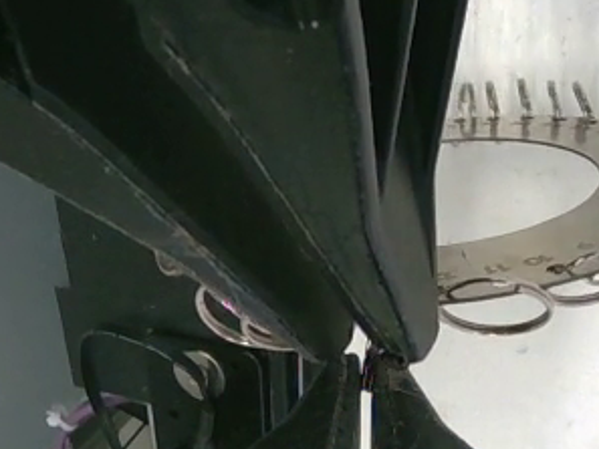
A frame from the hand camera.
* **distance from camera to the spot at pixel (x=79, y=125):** 0.08 m
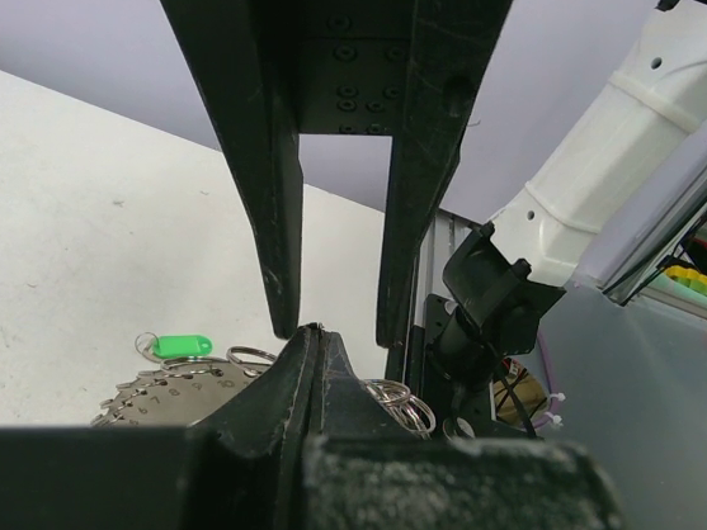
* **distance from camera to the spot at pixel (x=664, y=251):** 0.67 m
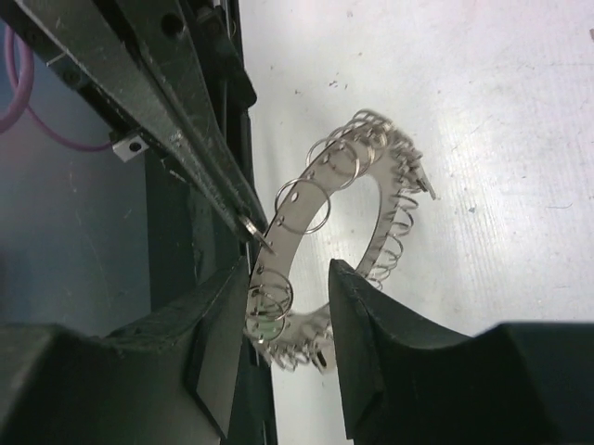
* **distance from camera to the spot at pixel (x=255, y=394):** 0.39 m
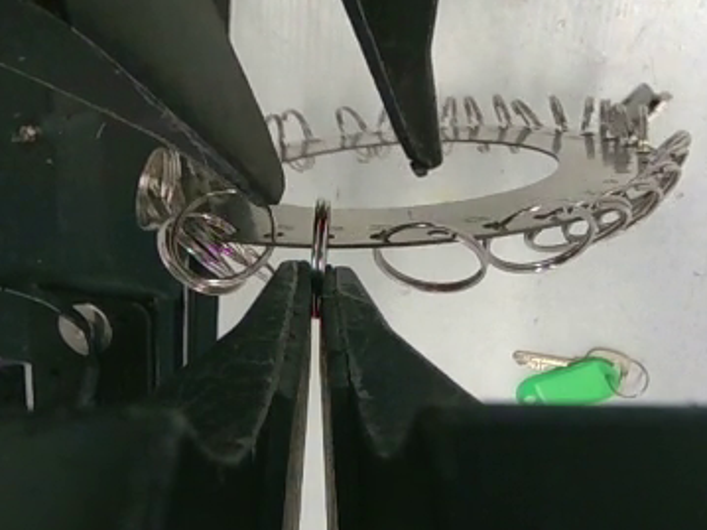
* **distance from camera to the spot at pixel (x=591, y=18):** 0.32 m
